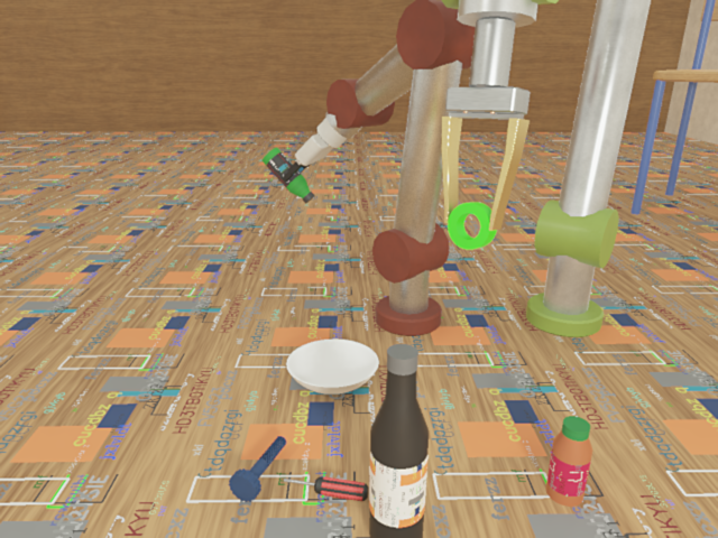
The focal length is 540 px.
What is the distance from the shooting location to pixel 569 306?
103.3 cm

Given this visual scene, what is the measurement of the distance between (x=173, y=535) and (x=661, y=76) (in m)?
1.812

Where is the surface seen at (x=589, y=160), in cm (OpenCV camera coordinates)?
(40.7, -19.1, 95.3)

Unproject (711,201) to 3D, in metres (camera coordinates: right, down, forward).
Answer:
(1.319, -0.254, 2.019)

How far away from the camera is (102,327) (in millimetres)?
1059

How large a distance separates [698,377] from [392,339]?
519 mm

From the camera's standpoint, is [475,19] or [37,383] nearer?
[475,19]

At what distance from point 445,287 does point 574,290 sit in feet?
1.013

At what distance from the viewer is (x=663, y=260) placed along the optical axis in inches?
55.95

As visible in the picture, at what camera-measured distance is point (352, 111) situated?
1.109 metres

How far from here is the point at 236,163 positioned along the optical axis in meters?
2.724

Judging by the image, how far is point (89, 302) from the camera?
1.170 meters

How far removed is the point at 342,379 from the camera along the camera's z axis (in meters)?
0.884

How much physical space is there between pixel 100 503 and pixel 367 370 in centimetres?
41.9

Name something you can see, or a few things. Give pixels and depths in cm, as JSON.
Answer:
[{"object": "bolt", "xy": [248, 479], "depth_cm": 63.0}, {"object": "bottle", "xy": [282, 169], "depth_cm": 125.1}, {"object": "screwdriver", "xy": [338, 488], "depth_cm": 64.1}]

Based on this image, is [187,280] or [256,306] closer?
[256,306]

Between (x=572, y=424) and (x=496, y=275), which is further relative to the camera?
(x=496, y=275)

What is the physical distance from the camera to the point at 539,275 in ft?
4.341
